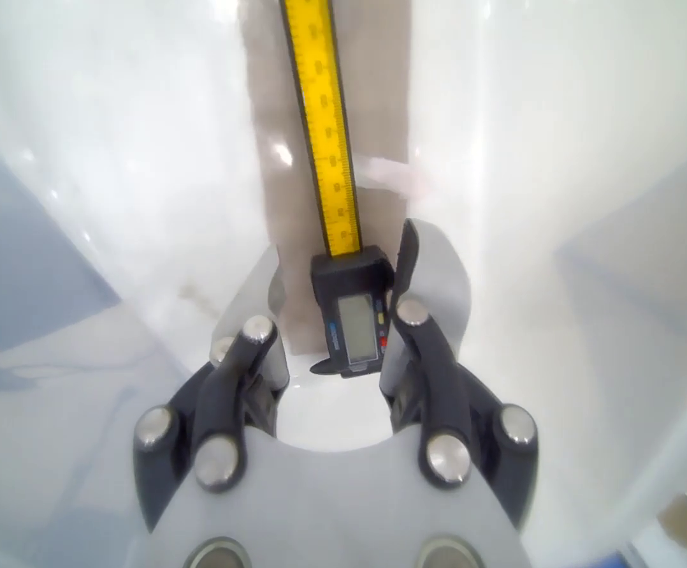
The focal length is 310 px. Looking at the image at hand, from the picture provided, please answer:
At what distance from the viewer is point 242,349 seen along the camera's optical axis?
84 mm

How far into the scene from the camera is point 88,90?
9.5 centimetres

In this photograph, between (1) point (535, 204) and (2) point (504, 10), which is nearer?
(2) point (504, 10)

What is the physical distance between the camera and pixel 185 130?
0.11 meters

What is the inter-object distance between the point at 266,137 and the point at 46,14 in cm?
8.0

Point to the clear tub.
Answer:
[515,119]

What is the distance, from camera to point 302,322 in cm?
15.9

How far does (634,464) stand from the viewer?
12.53 inches

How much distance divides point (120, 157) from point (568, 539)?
2.115ft

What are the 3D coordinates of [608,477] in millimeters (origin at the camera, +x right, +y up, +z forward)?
(284, -208, 327)

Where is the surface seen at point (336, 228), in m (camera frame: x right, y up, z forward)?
(-0.004, 0.022, 0.122)

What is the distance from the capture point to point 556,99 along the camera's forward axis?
11.4 centimetres

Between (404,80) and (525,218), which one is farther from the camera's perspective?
(525,218)

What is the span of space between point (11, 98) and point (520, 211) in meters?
0.21

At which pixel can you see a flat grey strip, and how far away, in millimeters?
(260, 119), 107 millimeters

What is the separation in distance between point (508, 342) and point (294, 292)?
5.27 inches

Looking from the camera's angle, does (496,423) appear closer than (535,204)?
Yes

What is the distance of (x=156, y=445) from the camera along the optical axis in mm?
67

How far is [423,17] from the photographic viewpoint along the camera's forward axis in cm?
9.5
